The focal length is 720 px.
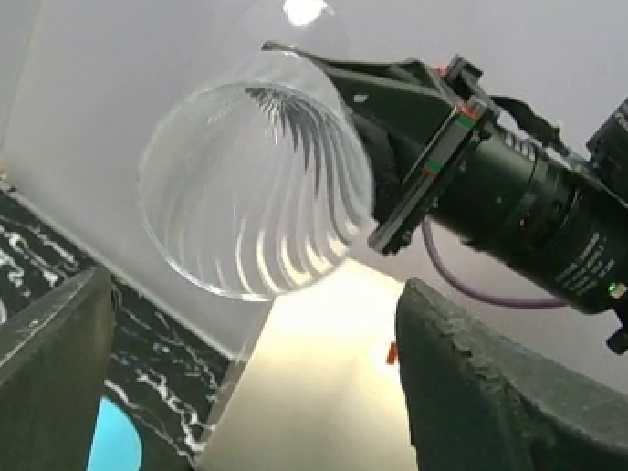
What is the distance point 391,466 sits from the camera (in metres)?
0.595

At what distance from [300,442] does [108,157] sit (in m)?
0.489

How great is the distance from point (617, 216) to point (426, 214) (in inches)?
3.67

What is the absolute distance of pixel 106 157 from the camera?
0.916m

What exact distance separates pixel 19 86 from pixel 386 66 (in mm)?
761

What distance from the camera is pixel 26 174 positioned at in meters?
0.989

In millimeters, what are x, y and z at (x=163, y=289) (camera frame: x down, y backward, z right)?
(69, -917, -195)

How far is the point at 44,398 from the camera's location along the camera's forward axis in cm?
10.5

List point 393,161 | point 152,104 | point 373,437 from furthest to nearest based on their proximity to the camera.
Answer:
point 152,104, point 373,437, point 393,161

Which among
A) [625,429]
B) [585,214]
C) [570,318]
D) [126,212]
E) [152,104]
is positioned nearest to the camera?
[625,429]

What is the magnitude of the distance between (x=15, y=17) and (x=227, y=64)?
30.0 cm

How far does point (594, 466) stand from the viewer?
0.064m

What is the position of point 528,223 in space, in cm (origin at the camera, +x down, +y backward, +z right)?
(-0.6, -33.6, 9.8)

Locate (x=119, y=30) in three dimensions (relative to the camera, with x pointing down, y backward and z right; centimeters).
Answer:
(-24.9, -84.2, -23.6)

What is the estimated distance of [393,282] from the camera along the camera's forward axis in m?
0.689

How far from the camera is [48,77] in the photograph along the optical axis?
0.917 meters

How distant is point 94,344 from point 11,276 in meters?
0.748

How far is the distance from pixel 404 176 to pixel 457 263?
487 mm

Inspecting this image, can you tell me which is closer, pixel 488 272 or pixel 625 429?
pixel 625 429

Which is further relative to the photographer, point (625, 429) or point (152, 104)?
point (152, 104)

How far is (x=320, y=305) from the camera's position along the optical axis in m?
0.612

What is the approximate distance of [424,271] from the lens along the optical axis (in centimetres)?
79.5
